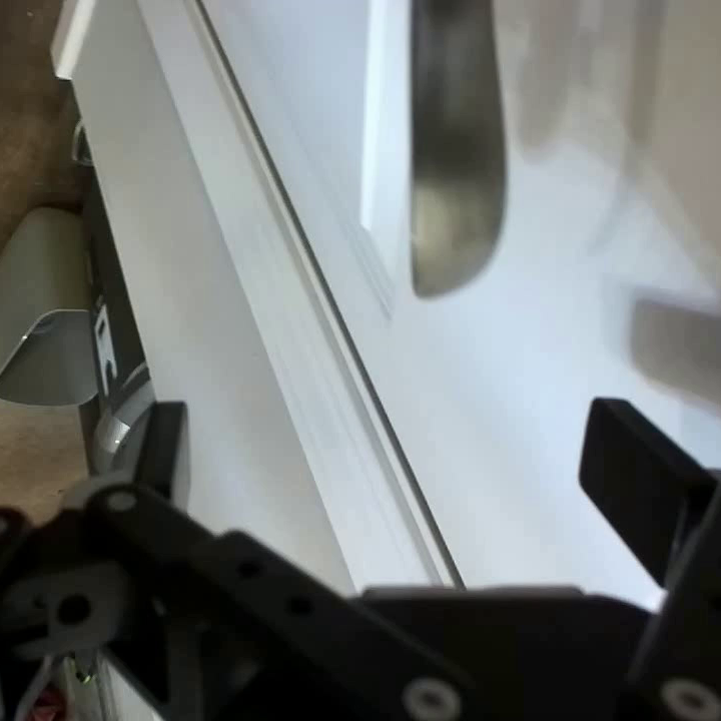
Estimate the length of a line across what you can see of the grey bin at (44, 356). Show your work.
True span ≈ 35.2 cm
Edge pixels: (43, 208), (43, 405)
Span in the image = 405 − 208 = 197 px
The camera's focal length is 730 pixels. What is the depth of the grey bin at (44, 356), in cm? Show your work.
Distance = focal length × true span / span in the image = 730 × 35.2 / 197 = 130.4 cm
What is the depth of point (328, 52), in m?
0.525
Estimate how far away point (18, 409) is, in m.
1.852
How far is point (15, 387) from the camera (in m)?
1.287
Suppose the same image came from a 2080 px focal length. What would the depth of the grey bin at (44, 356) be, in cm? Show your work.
Distance = focal length × true span / span in the image = 2080 × 35.2 / 197 = 371.7 cm
